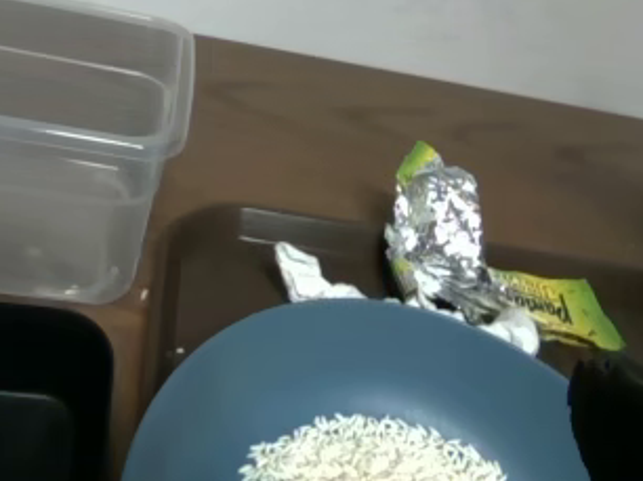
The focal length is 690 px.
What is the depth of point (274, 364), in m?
0.277
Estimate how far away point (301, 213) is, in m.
0.393
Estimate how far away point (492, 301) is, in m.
0.350
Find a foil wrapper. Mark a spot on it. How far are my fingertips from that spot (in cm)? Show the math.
Where the fingertips would meet: pixel (247, 392), depth ~ 9.5 cm
Foil wrapper: pixel (438, 257), depth ~ 36.0 cm
Ahead = object depth - fingertip depth = 36.0 - 9.5 = 26.5 cm
Right of the fingertips ~ 9.8 cm
Down from the fingertips ~ 2.2 cm
Total distance = sqrt(ahead**2 + right**2 + down**2) = sqrt(26.5**2 + 9.8**2 + 2.2**2) = 28.3 cm
